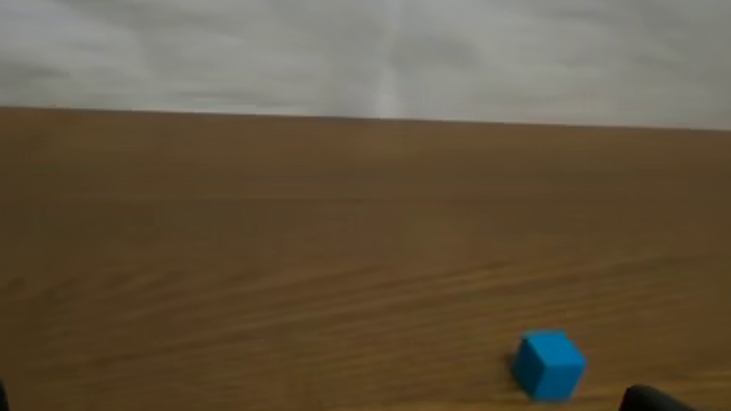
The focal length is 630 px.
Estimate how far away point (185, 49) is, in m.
0.605
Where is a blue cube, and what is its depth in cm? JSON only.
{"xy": [547, 367], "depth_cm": 34.1}
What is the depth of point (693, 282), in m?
0.482
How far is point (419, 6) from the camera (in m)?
0.633
